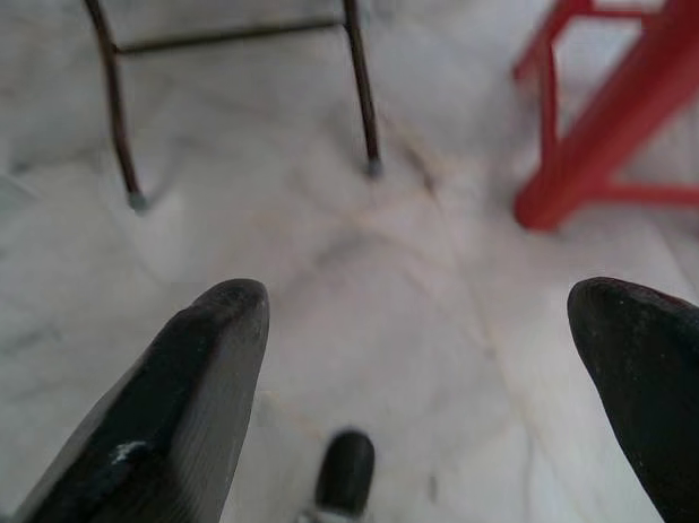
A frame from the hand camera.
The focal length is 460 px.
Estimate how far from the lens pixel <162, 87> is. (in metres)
Roughly 0.862 metres

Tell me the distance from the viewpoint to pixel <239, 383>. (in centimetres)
Roughly 8.1 centimetres

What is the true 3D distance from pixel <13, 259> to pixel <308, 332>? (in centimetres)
Roughly 56.6 centimetres

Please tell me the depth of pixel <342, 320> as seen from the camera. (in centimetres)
Roughly 71.3 centimetres

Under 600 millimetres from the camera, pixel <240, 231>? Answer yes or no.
No

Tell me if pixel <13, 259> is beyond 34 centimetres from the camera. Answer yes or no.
Yes

